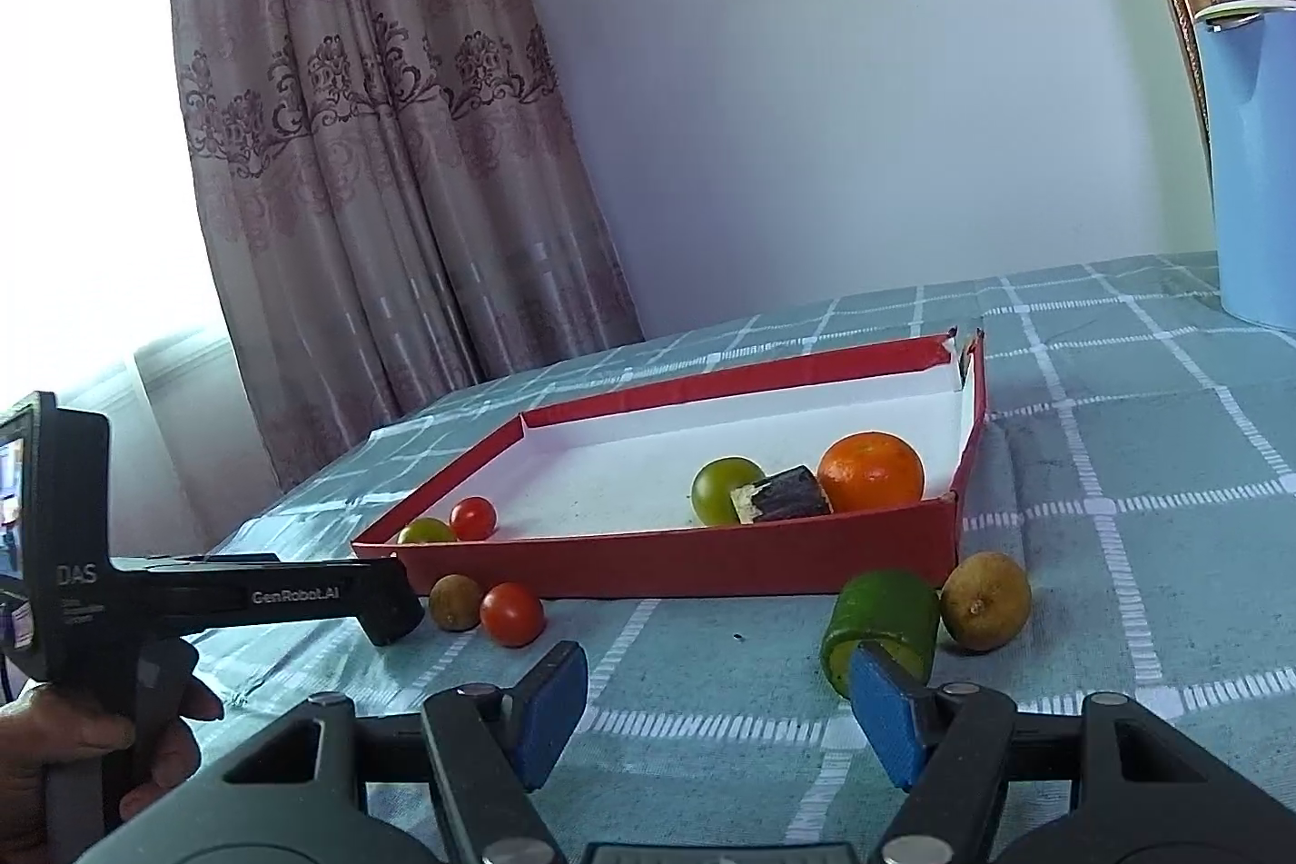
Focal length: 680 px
Question: Would pulling the brown round fruit at pixel column 986, row 599 to the right bring it closer to the centre of the photo? Return JSON.
Answer: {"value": "no"}

Question: After a left-right flip of the picture, where would the red cherry tomato at pixel column 511, row 610 sit relative to the brown round fruit at pixel column 986, row 599: right or left? Return JSON.
Answer: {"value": "right"}

